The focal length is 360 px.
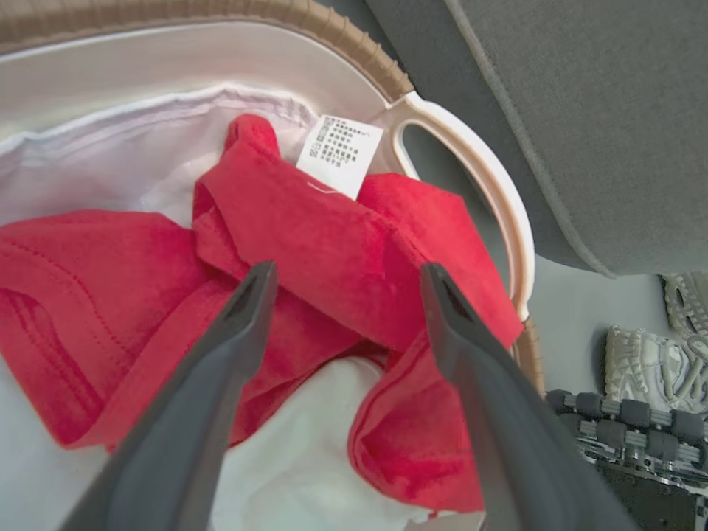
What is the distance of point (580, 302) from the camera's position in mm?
598

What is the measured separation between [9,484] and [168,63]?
0.205 m

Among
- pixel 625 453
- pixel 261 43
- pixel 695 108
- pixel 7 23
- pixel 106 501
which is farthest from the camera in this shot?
pixel 625 453

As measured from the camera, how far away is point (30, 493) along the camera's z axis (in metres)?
0.150

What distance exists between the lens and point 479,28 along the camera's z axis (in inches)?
9.78

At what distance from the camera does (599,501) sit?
5.3 centimetres

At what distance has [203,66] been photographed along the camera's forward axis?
16.0cm

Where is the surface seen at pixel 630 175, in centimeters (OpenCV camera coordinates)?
(18.4, -6.0, 24.2)

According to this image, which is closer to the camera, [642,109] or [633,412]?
[642,109]

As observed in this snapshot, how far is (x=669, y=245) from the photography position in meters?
0.259

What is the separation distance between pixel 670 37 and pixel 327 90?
0.191 metres

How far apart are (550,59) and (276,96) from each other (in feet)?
0.590

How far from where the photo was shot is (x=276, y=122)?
18.0cm

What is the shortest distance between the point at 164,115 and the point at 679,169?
297 mm

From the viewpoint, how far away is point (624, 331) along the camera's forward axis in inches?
23.77

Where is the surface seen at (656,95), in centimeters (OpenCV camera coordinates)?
(17.7, -10.0, 21.1)

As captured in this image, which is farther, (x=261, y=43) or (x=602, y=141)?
(x=602, y=141)

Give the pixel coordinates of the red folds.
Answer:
[346,272]
